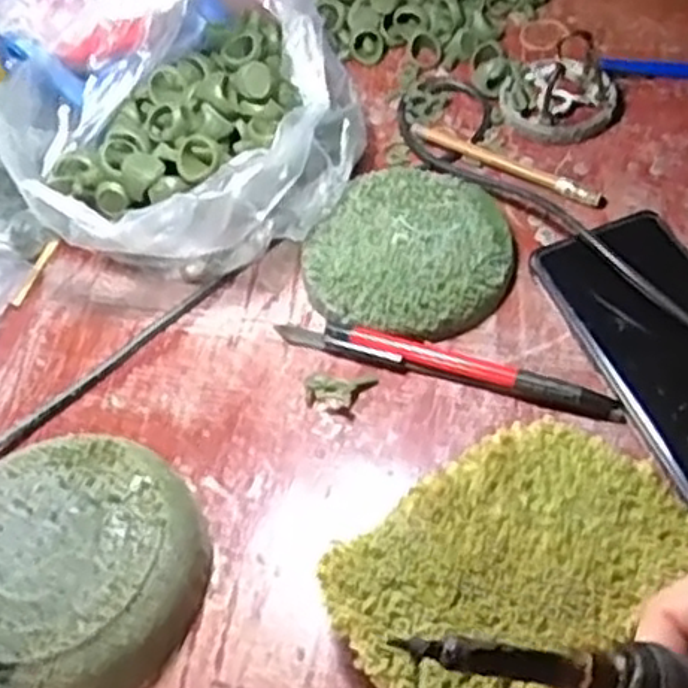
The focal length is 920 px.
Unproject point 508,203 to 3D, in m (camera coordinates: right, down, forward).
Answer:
(0.091, -0.077, 0.496)

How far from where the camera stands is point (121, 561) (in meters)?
0.364

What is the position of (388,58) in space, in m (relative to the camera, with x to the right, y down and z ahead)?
(0.029, -0.186, 0.585)

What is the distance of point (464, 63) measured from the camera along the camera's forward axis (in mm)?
568

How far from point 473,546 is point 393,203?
0.201 m

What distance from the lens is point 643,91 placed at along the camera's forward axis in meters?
0.539

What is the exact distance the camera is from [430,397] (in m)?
0.431

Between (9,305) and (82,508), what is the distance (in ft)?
0.513

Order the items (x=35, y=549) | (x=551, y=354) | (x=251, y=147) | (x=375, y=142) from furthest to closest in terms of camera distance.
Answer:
(x=375, y=142) > (x=251, y=147) > (x=551, y=354) > (x=35, y=549)

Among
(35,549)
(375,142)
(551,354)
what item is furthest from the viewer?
(375,142)

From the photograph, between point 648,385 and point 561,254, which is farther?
point 561,254

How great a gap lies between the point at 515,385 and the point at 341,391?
0.266ft

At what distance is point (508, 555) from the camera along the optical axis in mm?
337

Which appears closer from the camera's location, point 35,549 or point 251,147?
point 35,549

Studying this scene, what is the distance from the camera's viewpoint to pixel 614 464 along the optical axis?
360mm

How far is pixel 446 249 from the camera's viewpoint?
0.449m

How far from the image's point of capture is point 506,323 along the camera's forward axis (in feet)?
1.470

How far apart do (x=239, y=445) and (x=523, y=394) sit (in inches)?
5.16

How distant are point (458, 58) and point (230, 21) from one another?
5.76 inches

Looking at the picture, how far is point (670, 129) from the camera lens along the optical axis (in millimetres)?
519

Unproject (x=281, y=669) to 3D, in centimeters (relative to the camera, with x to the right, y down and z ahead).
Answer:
(-2.3, 12.4, 36.9)

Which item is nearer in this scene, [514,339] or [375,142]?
[514,339]

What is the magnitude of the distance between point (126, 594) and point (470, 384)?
17.1 cm
